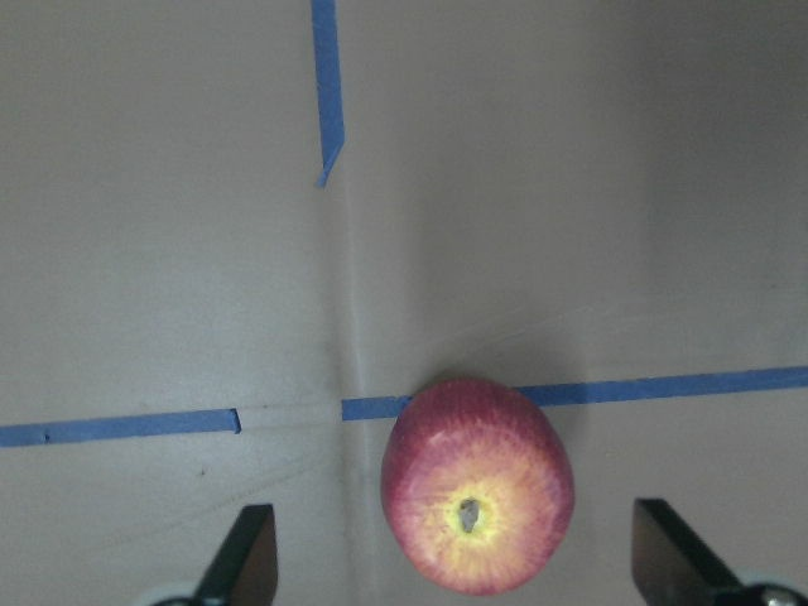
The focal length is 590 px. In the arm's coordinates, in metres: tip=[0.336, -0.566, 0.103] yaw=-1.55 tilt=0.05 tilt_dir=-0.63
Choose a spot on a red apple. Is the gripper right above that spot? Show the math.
Red apple: pixel (477, 498)
Where the gripper would land: (436, 456)
Gap right in the picture ≈ 0.014 m
Gap up in the picture ≈ -0.014 m
Picture right, in the arm's axes = (cos(yaw), sin(yaw)) = (cos(-1.55), sin(-1.55)) = (0.021, -1.000)
Picture up, in the arm's axes = (-sin(yaw), cos(yaw)) = (1.000, 0.021)
Move = gap right × picture right + gap up × picture up = 0.014 × (0.021, -1.000) + (-0.014) × (1.000, 0.021) = (-0.014, -0.014) m
New position = tip + move = (0.336, -0.566) + (-0.014, -0.014) = (0.322, -0.580) m
Distance to move = √((-0.014)² + (-0.014)²) = 0.01980 m
Lined up (within 0.02 m)? 0.01980 < 0.02, so yes
